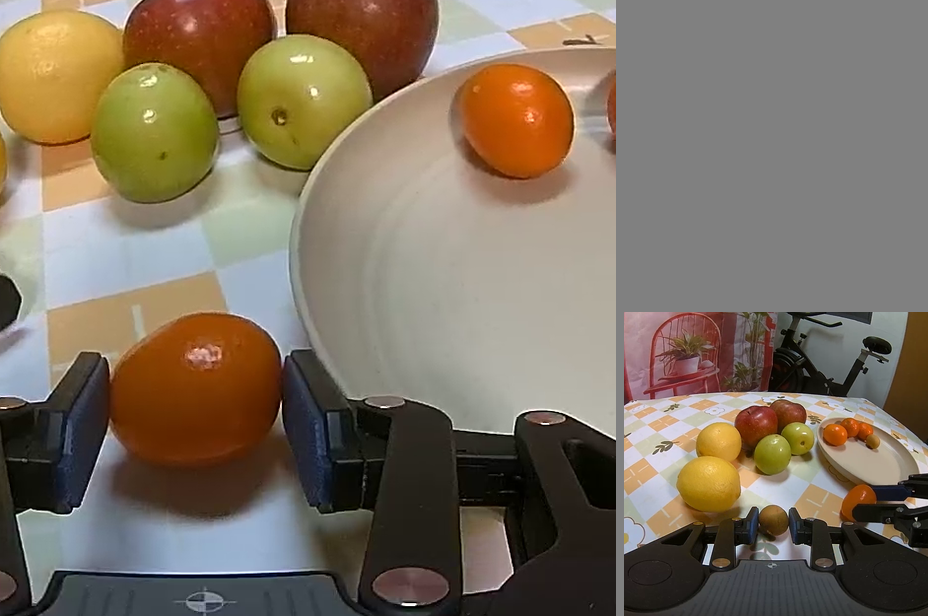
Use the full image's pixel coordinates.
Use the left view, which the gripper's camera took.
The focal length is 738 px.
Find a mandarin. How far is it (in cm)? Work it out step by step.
Pixel: (196, 388)
Edge pixels: (196, 312), (196, 467)
Size in the image = 467 − 312 = 155 px
Real size ≈ 3.1 cm
Distance = focal length × real size / size in the image = 738 × 3.1 / 155 = 14.8 cm
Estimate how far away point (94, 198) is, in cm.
28.1
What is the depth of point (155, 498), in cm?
16.7
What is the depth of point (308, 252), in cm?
19.3
